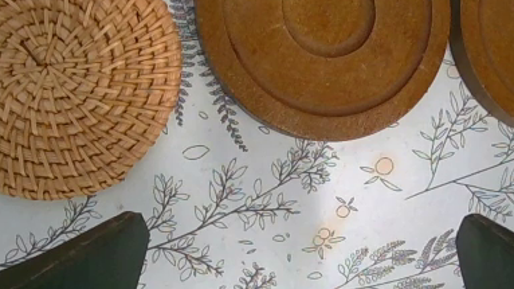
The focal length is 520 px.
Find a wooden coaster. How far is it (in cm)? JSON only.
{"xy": [324, 3], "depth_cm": 21.8}
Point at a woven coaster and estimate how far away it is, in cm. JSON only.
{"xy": [34, 50], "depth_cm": 18.7}
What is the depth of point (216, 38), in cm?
20.1
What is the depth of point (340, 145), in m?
0.23
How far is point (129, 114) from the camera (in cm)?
19.7
